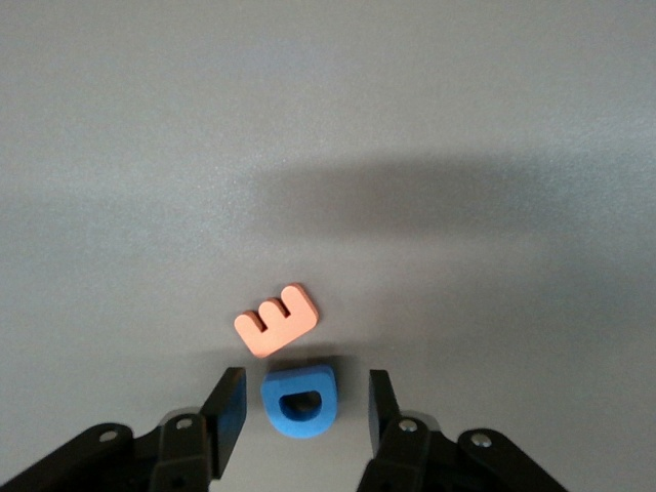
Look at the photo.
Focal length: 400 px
<question>Camera-to-point at (465, 253) range? Answer in mm. A rough figure will do. Tell me briefly.</question>
<answer>Maybe 164 millimetres.</answer>
<question>Straight-line distance, the point at (234, 176) to the point at (465, 253)? Answer in mm. A rough figure will do. Tell me briefly.</question>
<answer>About 101 millimetres.</answer>
<question>For this image, determine the depth of the point at (2, 246). Answer in mm. A rough figure will do. Tell me briefly.</question>
<answer>173 millimetres, roughly.</answer>
<question>Not the pixel distance, the real one: how far is the point at (287, 211) from the point at (496, 243)? Answer in mm. A rough figure will do. Tell me briefly.</question>
<answer>~87 millimetres</answer>
<question>How far from the point at (568, 446) is the point at (2, 246)? Answer in mm. A rough figure will do. Tell me briefly.</question>
<answer>Close to 263 millimetres.</answer>
<question>Range to the point at (234, 176)? Answer in mm. A rough figure will do. Answer in a sentence.</question>
<answer>The depth is 164 millimetres.</answer>
<question>The point at (287, 211) — depth? Answer in mm. A rough figure will do. Tell me briefly.</question>
<answer>Depth: 165 millimetres.</answer>
